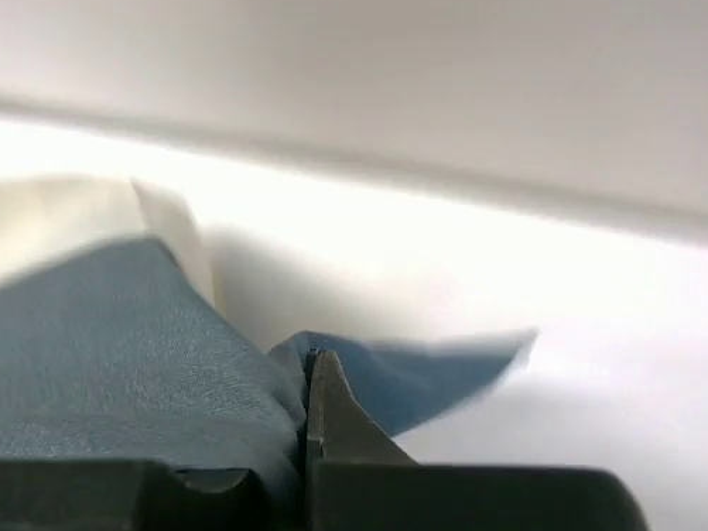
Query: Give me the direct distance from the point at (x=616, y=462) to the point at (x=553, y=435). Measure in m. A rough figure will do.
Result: 0.04 meters.
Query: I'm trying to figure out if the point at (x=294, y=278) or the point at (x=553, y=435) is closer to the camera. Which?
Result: The point at (x=553, y=435).
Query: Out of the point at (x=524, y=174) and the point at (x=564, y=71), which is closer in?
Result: The point at (x=564, y=71).
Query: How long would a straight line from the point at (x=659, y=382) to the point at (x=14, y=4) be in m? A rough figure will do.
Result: 0.51 meters.
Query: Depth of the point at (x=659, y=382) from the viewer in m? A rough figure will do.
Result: 0.37 meters.
